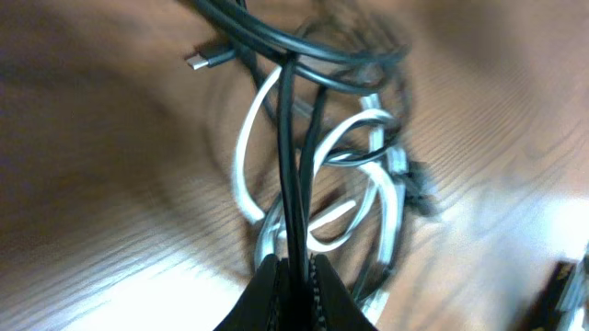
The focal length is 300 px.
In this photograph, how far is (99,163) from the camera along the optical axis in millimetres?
115

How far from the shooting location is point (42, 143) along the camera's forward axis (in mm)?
105

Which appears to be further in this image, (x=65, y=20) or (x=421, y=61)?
(x=421, y=61)

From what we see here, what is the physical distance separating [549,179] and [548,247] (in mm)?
98

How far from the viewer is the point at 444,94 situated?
0.863ft

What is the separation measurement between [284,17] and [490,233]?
30.0 cm

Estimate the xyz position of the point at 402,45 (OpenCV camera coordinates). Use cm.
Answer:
(8.1, -9.3, 22.9)

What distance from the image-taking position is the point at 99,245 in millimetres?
115

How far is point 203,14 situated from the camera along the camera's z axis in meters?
0.140

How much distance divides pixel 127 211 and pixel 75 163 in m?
0.026

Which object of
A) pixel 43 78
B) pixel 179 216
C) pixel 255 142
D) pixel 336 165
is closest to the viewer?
pixel 43 78

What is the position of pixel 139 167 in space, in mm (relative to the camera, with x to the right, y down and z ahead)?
(-65, 1, 123)

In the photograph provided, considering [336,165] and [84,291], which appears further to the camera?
[336,165]

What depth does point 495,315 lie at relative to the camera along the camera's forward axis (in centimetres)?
31.9

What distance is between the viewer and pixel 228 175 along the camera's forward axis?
5.75 inches

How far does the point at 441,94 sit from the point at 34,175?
0.911ft

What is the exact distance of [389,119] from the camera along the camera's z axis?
215 millimetres
